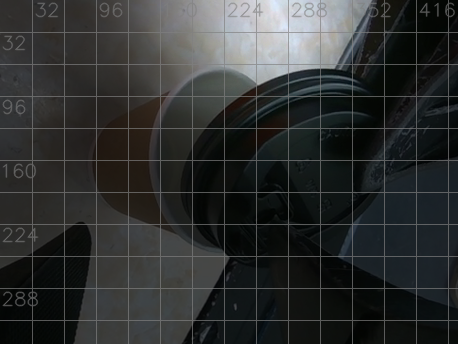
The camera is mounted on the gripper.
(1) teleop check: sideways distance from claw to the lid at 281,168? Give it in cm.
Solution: 3.6 right
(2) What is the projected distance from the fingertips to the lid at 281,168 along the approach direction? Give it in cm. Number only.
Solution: 1.5
